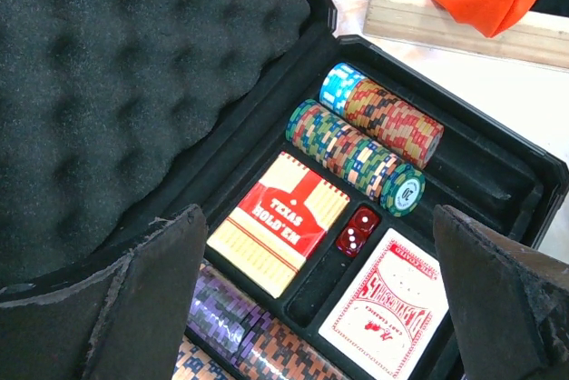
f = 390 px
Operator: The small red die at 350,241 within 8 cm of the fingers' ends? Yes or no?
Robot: no
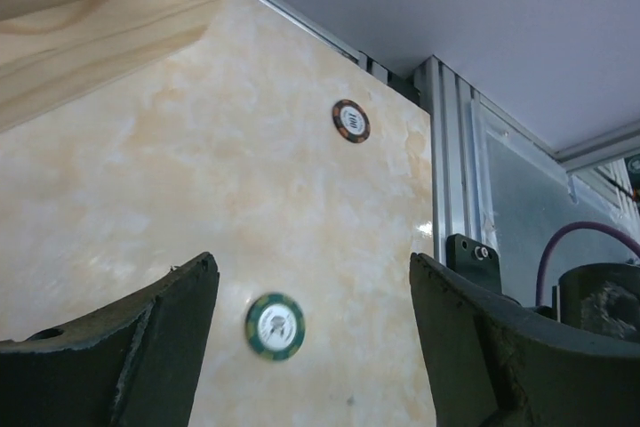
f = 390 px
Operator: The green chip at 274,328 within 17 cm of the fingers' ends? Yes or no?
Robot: yes
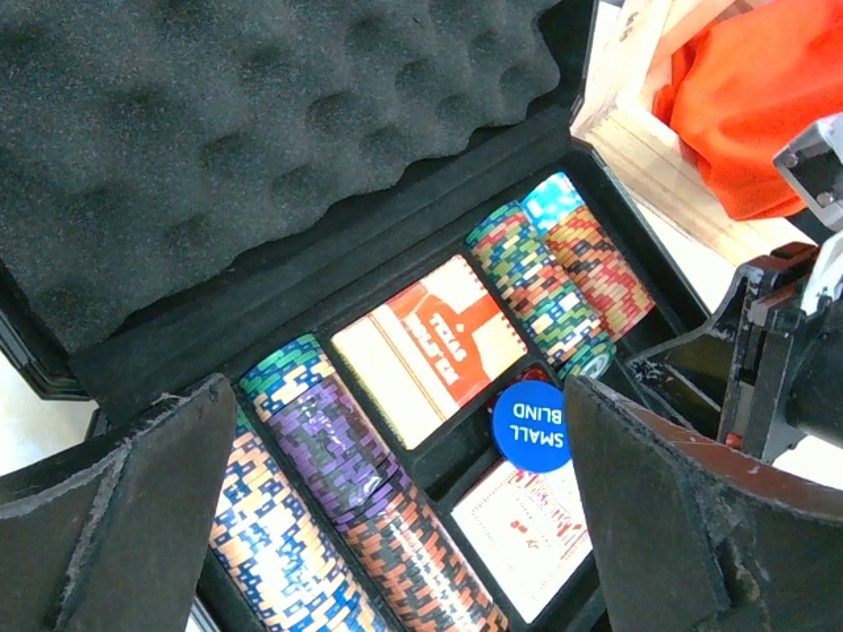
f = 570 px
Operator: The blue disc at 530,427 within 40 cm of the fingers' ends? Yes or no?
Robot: yes
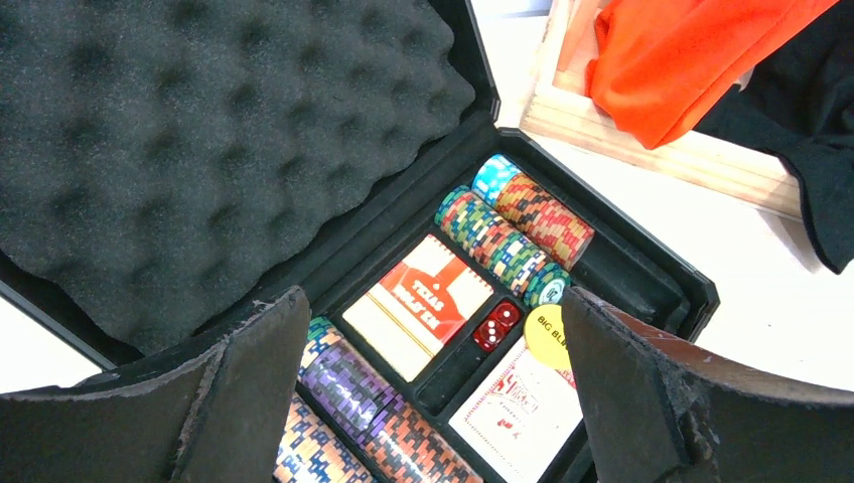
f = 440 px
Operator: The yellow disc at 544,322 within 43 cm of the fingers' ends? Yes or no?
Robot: yes
